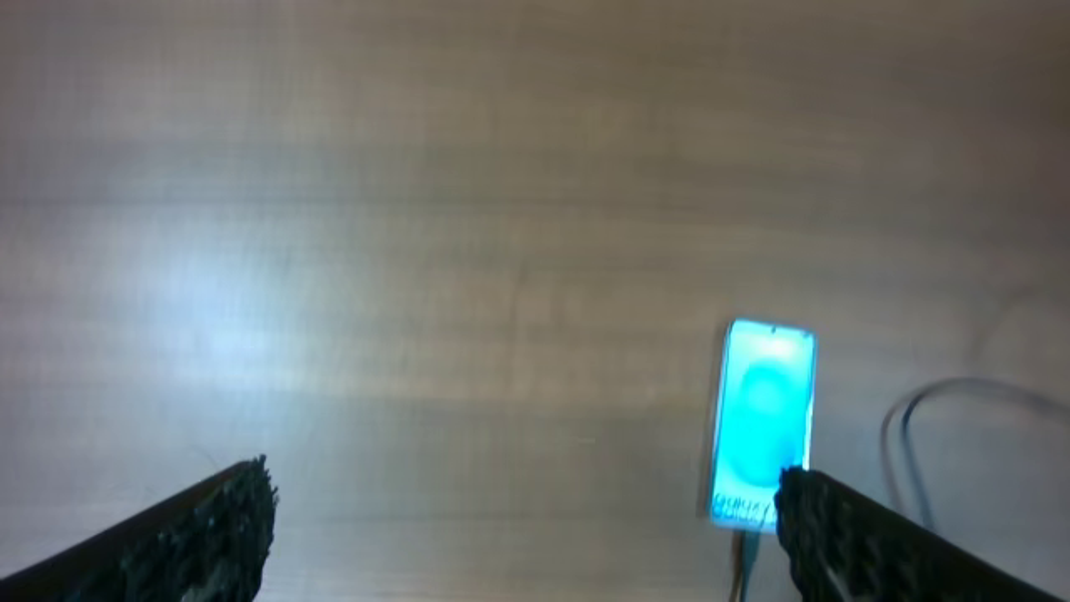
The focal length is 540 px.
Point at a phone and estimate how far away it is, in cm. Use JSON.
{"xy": [771, 350], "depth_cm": 41.4}
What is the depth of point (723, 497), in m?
0.40
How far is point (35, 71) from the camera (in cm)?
39.9
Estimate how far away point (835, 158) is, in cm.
45.5
